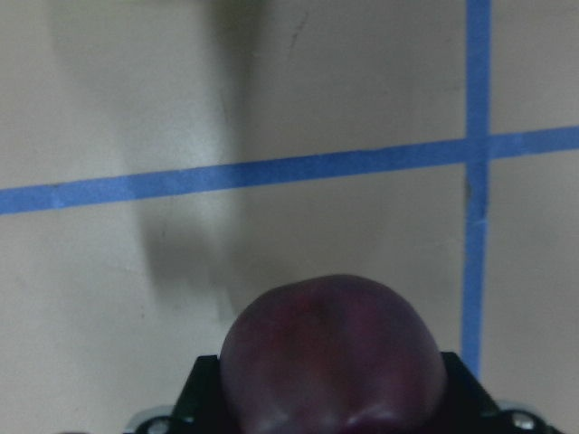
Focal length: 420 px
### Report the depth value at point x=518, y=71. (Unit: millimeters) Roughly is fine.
approx. 167 millimeters

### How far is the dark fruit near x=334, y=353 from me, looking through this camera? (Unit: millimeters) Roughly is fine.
approx. 126 millimeters

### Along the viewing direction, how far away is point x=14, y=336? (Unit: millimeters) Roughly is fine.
approx. 178 millimeters

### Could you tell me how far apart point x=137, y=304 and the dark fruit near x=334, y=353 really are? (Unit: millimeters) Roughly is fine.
approx. 95 millimeters

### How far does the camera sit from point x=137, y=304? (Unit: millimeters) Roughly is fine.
approx. 179 millimeters

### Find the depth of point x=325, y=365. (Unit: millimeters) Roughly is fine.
approx. 124 millimeters

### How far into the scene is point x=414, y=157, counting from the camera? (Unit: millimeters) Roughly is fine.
approx. 173 millimeters

